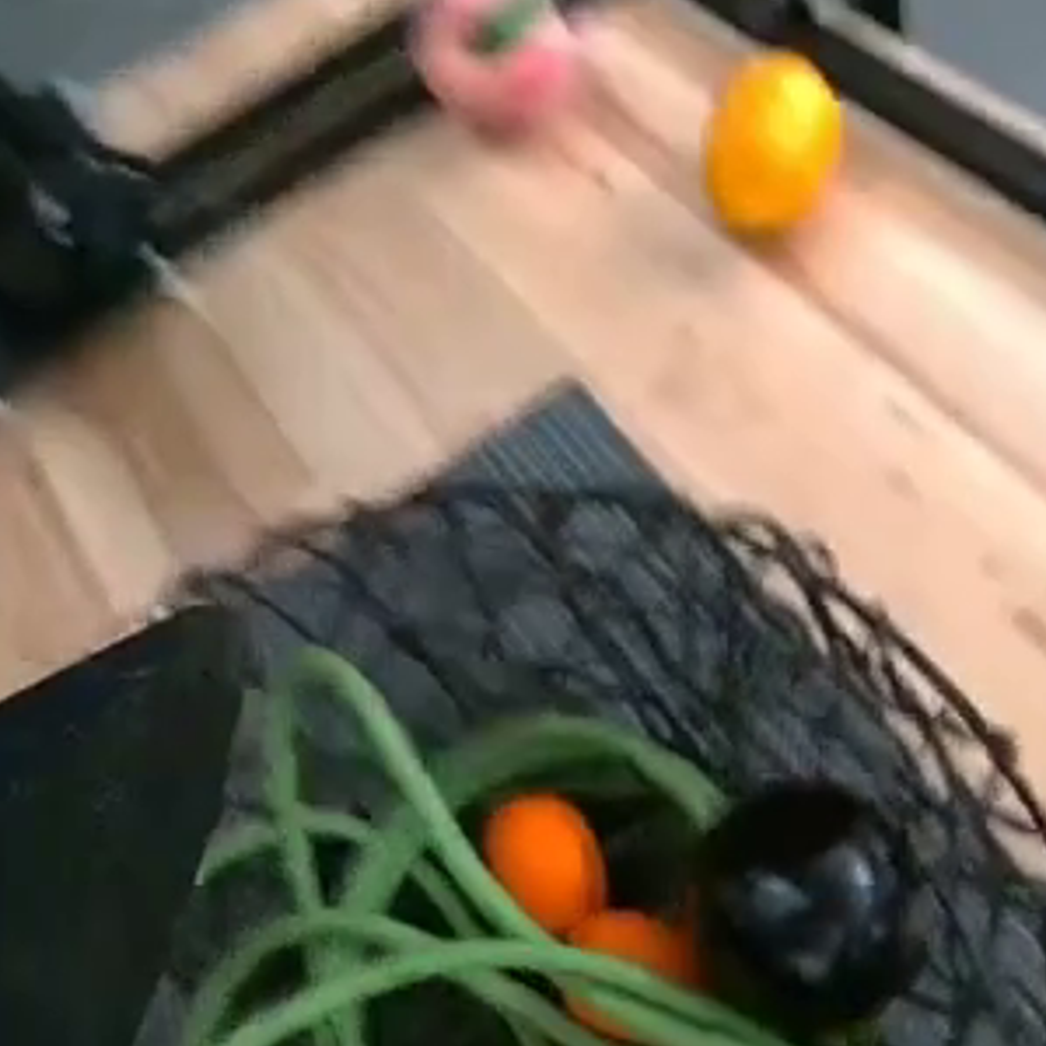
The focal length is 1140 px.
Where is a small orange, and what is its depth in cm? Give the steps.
Location: (543, 848)
Endpoints: (512, 803), (585, 919)
Span in the image = √((585 - 512)² + (919 - 803)²) = 137 px
Actual span ≈ 3.9 cm
Distance from the camera = focal length · actual span / span in the image = 1140 · 3.9 / 137 = 32.5 cm
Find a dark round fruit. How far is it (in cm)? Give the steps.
Location: (806, 872)
Endpoints: (698, 914), (911, 904)
Span in the image = √((911 - 698)² + (914 - 904)²) = 213 px
Actual span ≈ 5.3 cm
Distance from the camera = focal length · actual span / span in the image = 1140 · 5.3 / 213 = 28.4 cm
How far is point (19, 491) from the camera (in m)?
0.525
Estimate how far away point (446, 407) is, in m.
0.494
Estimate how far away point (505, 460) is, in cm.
47.2
